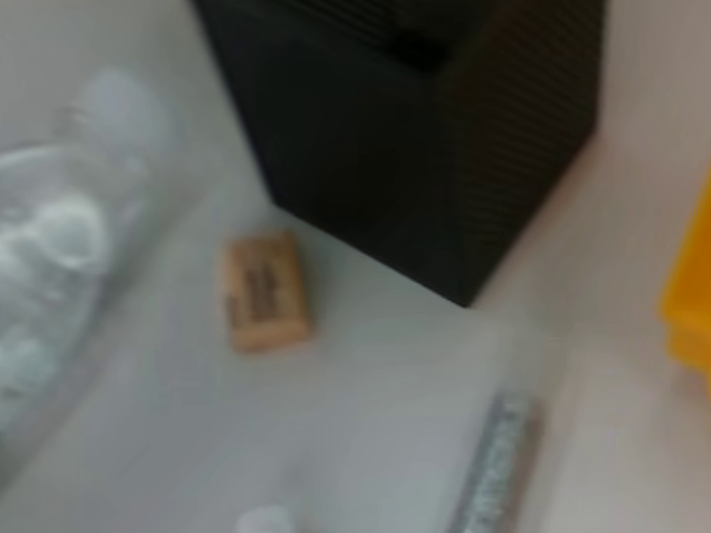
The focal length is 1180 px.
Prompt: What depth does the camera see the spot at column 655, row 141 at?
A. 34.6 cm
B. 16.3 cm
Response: A

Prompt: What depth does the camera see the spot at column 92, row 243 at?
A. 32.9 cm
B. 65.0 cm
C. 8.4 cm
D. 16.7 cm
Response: A

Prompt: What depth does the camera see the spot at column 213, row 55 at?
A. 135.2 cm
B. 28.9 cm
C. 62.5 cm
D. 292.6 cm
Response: B

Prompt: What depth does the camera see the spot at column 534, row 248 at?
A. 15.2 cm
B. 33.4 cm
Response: B

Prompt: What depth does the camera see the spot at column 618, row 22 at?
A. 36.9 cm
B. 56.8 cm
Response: A

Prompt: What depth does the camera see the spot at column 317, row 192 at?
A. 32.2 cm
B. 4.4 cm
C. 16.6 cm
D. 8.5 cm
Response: A

